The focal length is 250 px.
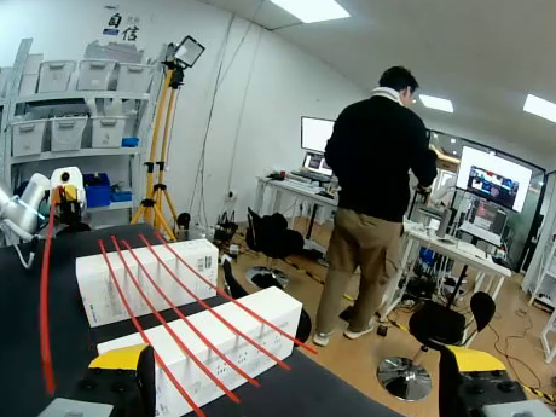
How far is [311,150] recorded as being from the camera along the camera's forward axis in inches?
106.05

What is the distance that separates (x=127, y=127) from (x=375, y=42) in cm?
281.5

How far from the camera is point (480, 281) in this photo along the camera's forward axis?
93.08 inches

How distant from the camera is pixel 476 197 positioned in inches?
61.36

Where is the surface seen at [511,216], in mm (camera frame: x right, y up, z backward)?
(4660, 21, -3508)

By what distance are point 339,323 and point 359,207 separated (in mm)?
963

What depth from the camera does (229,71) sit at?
2.595 metres

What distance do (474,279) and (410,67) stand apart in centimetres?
313.2

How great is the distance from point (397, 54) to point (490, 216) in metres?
2.295

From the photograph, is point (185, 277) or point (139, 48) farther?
point (139, 48)

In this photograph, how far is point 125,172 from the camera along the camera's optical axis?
2097mm

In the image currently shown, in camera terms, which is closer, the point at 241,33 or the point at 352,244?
the point at 352,244

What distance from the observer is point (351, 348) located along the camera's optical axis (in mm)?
1382

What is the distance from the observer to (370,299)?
4.258 feet

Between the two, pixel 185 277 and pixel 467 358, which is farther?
pixel 185 277

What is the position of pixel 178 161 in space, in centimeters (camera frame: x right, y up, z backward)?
(-104.2, 51.1, -250.1)

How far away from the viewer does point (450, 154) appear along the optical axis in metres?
4.745

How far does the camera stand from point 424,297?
207.1 cm

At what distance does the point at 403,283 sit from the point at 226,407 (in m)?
2.270

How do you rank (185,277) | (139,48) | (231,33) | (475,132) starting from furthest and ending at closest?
(475,132)
(231,33)
(139,48)
(185,277)

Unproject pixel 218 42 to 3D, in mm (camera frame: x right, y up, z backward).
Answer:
(-690, 1858, -2350)

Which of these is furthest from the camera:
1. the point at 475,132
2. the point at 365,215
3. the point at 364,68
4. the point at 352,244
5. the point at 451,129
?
the point at 451,129

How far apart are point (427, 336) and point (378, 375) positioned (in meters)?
0.424
